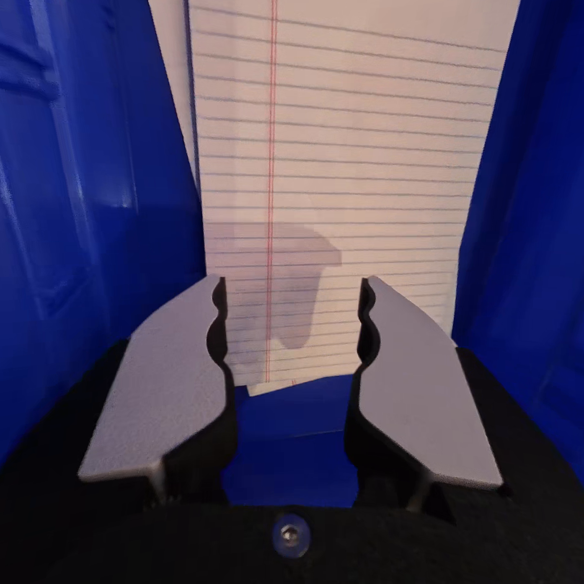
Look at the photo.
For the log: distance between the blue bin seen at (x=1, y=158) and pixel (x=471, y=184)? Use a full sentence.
The straight-line distance between the blue bin seen at (x=1, y=158) and pixel (x=471, y=184) is 17.2 cm.
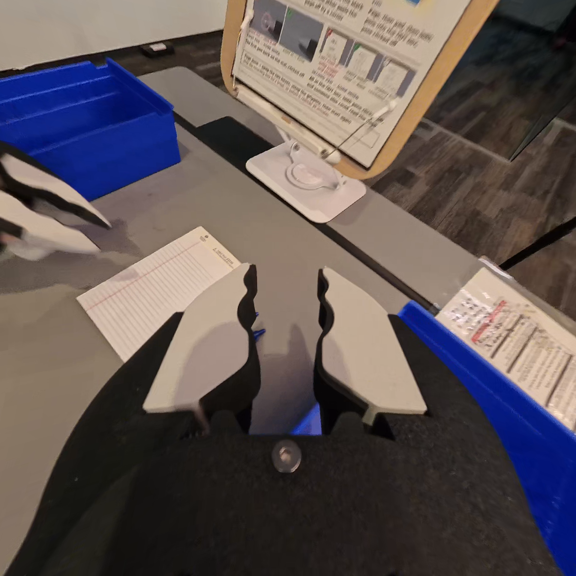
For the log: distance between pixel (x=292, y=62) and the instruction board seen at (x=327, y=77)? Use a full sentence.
The straight-line distance between pixel (x=292, y=62) and the instruction board seen at (x=327, y=77) is 6.0 cm.
